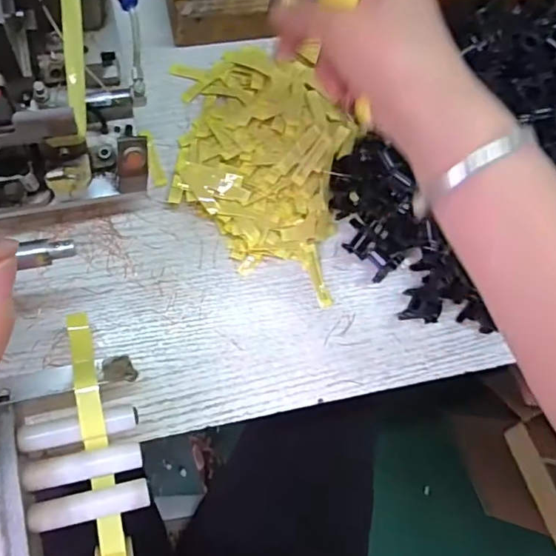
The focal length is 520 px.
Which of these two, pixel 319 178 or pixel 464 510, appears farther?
pixel 464 510

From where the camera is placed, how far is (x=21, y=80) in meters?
0.28

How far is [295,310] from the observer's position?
0.38 meters

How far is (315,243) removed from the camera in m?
0.39

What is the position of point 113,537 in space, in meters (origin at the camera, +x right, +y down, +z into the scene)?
(-0.087, 0.136, 0.265)

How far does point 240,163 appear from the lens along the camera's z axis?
37.0 centimetres

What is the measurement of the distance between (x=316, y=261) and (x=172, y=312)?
0.11 m

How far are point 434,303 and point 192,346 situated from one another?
16.7 cm

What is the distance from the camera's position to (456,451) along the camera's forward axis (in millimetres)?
1176

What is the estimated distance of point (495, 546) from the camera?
1.10 metres

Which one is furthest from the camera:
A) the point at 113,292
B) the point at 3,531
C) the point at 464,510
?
the point at 464,510

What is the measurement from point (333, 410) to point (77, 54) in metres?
0.43

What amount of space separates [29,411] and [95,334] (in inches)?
2.50

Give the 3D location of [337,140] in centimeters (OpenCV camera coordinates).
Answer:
(4.0, -10.0, 39.2)

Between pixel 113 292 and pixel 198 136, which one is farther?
pixel 198 136

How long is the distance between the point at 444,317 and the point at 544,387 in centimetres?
12.8

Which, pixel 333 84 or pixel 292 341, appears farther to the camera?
pixel 292 341

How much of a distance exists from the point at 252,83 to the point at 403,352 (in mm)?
224

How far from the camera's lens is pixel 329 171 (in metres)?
0.39

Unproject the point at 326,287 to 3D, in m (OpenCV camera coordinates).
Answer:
(0.031, 0.006, 0.385)

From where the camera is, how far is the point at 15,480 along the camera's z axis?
0.25 metres

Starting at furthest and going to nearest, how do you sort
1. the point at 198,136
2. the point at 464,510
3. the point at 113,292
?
1. the point at 464,510
2. the point at 198,136
3. the point at 113,292

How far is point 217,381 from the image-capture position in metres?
0.35
